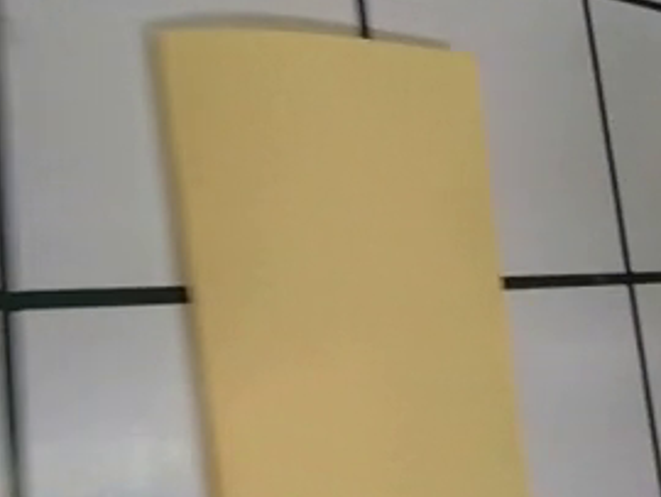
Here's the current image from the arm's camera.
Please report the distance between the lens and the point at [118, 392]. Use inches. about 7.9 in
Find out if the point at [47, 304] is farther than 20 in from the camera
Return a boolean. false
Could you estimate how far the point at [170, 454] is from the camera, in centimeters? about 20.4 cm
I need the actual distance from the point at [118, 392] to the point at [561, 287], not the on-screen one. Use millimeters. about 144 mm
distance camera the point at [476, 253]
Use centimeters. about 26.9 cm
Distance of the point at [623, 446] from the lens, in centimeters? about 29.2 cm
